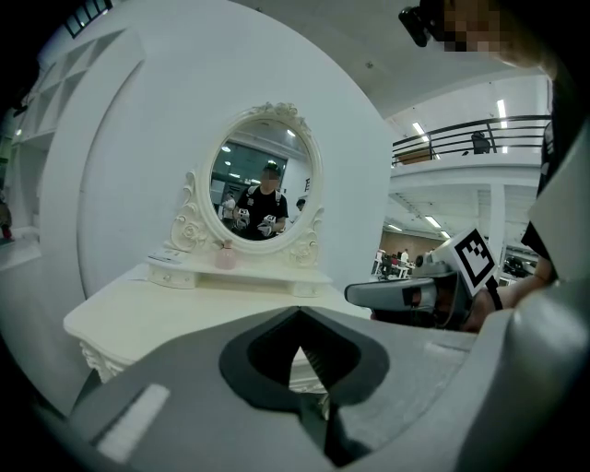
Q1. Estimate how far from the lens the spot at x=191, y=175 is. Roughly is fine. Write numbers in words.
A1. forty-three centimetres

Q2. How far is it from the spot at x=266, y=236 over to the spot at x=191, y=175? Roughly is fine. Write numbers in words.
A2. forty centimetres

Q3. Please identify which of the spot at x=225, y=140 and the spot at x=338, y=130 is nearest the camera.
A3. the spot at x=225, y=140

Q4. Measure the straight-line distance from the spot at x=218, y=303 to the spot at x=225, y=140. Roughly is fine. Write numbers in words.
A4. sixty-three centimetres

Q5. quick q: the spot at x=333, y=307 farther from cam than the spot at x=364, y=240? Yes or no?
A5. no

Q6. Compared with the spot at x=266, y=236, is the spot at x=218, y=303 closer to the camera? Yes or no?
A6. yes

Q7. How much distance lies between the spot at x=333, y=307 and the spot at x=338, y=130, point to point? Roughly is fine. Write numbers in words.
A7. ninety-two centimetres

